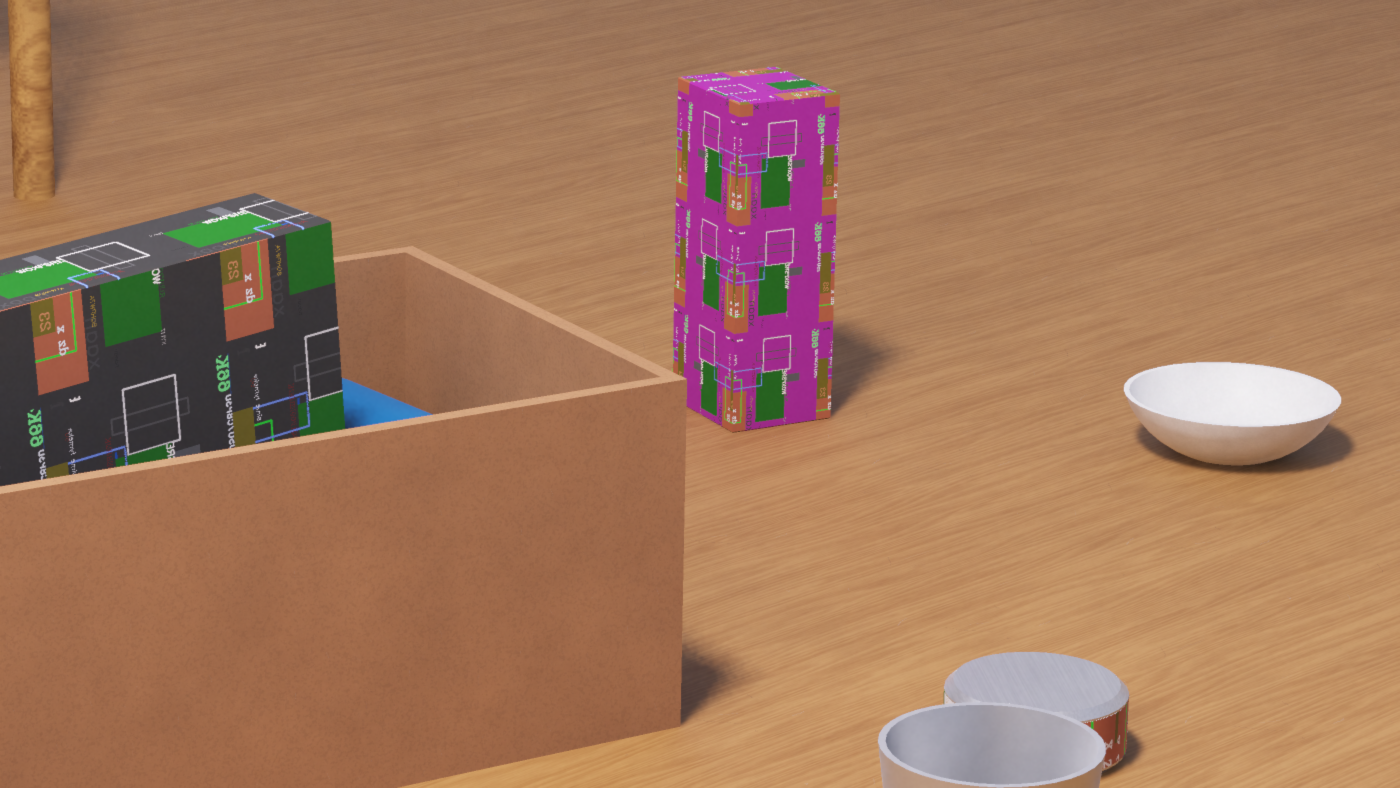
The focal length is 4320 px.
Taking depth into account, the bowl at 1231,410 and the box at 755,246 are 1.0ft apart.
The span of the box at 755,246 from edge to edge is 0.3ft.
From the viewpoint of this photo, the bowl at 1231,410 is 8.1ft away.
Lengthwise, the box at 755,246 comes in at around 0.7ft.
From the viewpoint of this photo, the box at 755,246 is 8.0ft away.
